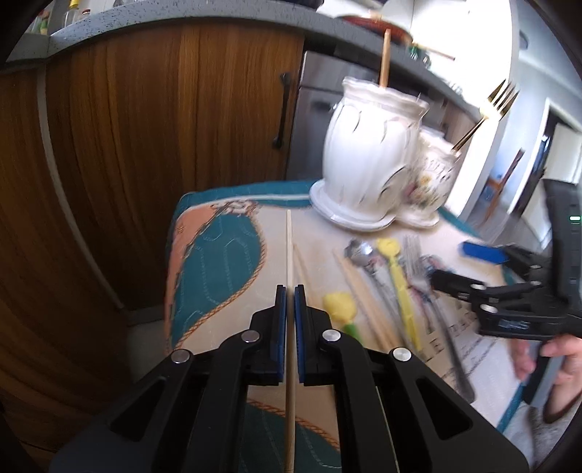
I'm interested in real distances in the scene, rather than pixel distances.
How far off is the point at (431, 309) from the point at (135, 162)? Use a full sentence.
The Euclidean distance from the point at (135, 162) to the point at (431, 309) measures 46.1 cm.

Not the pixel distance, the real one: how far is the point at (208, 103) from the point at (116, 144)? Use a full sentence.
Taking depth into account, the point at (208, 103) and the point at (116, 144) are 17.2 cm apart.

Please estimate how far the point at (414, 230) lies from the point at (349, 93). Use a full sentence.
As the crow flies, the point at (414, 230) to the point at (349, 93) is 19.1 cm.

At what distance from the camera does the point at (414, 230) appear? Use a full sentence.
The camera is separated from the point at (414, 230) by 26.1 cm.

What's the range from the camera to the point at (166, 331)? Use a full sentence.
The point at (166, 331) appears at a camera distance of 13.8 cm.

